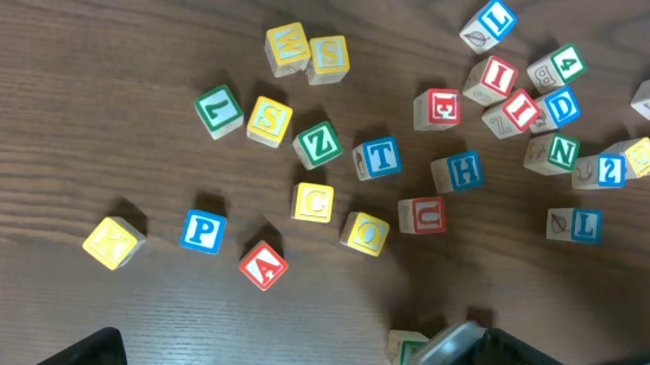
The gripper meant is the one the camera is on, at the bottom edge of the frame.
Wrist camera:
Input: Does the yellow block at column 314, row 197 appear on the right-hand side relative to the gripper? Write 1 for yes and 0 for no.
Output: 1
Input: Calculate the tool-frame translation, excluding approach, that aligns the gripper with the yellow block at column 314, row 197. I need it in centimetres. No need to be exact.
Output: 1 cm to the right, 6 cm down.
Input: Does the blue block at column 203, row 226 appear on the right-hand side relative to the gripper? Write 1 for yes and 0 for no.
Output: 0
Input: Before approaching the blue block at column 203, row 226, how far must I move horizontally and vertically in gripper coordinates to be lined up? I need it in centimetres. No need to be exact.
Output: 7 cm to the left, 7 cm down.
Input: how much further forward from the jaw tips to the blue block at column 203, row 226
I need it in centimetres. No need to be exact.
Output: 20 cm.
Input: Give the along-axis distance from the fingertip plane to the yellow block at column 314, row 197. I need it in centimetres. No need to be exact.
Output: Approximately 22 cm.
